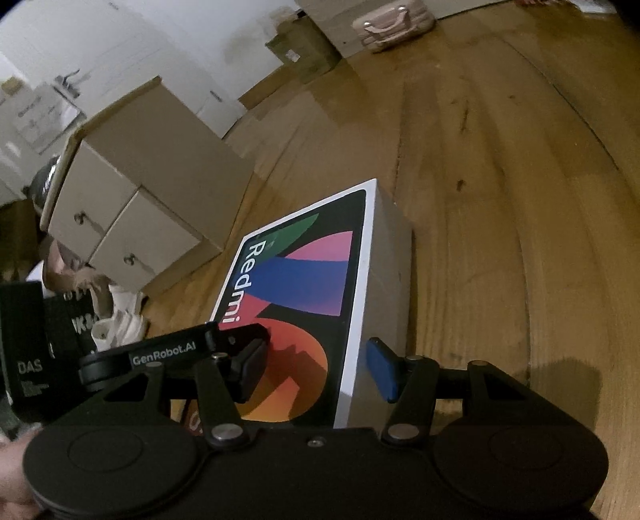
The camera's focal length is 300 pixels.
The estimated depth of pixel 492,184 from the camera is 0.26 metres.
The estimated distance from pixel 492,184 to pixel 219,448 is 0.32 metres.
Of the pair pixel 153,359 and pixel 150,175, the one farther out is pixel 150,175.
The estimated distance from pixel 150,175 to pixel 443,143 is 0.48 metres.
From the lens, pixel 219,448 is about 0.05 metres away.
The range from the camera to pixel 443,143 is 0.34 metres.
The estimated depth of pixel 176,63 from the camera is 1.28 metres.
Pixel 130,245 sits 0.53 metres from the camera.
